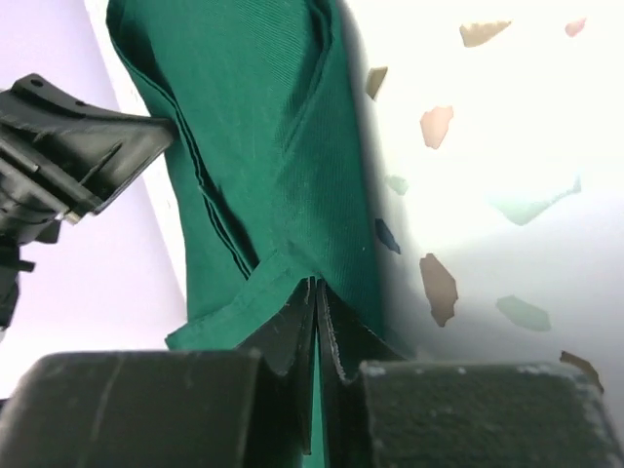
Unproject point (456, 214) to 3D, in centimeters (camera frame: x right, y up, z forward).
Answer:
(3.0, 0.6, 8.4)

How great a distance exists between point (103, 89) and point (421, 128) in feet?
2.281

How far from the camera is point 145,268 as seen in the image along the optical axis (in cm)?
79.3

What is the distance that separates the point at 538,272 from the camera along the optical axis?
0.071 meters

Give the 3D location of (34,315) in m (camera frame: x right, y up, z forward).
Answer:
(-0.536, -0.142, 0.712)

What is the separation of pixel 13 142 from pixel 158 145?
0.094 m

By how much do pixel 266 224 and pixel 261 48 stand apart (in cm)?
8.3

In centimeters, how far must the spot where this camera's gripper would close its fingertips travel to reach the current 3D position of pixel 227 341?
14.5

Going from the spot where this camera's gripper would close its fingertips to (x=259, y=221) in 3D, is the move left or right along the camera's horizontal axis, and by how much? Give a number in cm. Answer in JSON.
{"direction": "left", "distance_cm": 2.9}

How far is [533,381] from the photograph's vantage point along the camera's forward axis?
32 mm

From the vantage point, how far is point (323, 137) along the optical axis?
0.353 feet

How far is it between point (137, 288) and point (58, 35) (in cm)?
47.0

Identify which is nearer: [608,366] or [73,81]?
[608,366]

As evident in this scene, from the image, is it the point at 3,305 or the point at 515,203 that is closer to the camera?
the point at 515,203

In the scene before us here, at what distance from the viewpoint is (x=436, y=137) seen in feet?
0.266

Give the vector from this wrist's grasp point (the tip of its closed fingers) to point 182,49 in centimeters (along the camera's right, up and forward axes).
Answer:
(-7.2, 12.0, 5.3)

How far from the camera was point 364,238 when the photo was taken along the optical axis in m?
0.114

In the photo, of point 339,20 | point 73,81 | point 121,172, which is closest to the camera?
point 339,20

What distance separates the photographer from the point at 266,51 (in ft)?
0.399

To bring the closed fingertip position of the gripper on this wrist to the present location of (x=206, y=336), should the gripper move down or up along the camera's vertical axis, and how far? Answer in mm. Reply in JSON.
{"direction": "down", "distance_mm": 58}

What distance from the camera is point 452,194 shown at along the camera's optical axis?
8.3cm

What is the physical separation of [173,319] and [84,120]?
687mm

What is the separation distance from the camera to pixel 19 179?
10.68 inches

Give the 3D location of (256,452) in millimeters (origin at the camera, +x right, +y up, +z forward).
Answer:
(-6, -21, 38)

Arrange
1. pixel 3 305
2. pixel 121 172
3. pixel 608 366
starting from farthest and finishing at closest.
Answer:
1. pixel 3 305
2. pixel 121 172
3. pixel 608 366

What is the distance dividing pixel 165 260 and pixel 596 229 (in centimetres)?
83.6

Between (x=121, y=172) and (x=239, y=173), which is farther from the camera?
(x=121, y=172)
